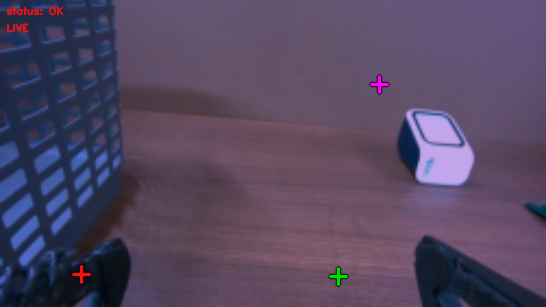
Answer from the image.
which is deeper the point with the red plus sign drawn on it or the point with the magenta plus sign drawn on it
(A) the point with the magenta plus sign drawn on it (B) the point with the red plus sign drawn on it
(A)

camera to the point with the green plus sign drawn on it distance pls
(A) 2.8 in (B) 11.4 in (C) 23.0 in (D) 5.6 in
(B)

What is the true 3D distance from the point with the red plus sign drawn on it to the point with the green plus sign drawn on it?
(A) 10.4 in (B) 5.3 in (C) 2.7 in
(A)

